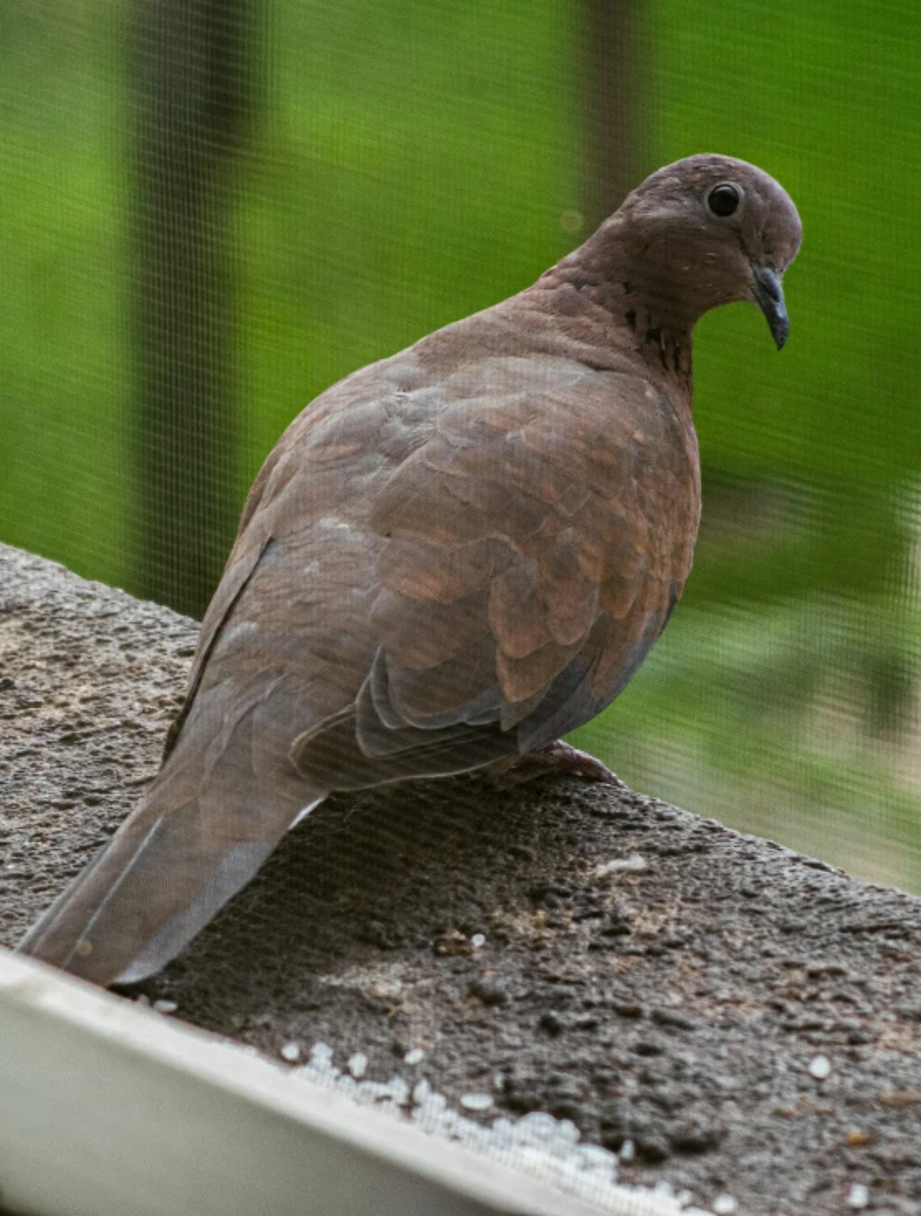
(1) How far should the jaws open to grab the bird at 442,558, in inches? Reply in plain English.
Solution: The width across the bird at 442,558 works out to 3.7 inches.
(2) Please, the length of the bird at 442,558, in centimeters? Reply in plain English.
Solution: The estimate for the length of the bird at 442,558 is 23.5 centimeters.
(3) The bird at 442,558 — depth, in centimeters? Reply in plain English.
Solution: The bird at 442,558 sits 53.1 centimeters from the camera.
